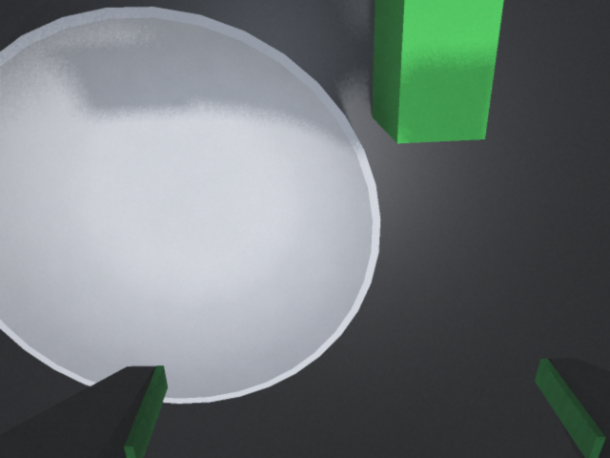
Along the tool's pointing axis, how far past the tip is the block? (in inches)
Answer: Approximately 3.3 inches
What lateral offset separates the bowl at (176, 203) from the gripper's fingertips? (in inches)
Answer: Left 2.6 inches
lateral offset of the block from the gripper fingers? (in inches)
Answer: Right 1.4 inches
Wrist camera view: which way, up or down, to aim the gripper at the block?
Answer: Up
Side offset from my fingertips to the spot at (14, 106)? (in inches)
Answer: Left 4.4 inches
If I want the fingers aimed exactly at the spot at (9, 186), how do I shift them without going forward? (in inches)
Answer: Left 4.9 inches, up 0.1 inches
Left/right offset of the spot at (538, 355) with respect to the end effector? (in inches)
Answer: Right 5.1 inches
